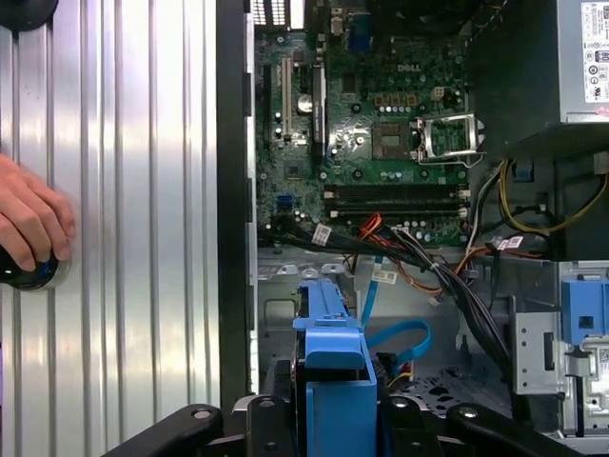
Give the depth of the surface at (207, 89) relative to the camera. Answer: About 17 inches
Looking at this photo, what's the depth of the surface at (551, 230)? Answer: About 15 inches
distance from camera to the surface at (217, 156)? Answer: About 10 inches
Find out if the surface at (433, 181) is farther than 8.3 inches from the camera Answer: Yep
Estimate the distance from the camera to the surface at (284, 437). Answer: About 4 inches
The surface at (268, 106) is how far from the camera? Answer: About 16 inches
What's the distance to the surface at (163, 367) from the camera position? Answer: About 17 inches
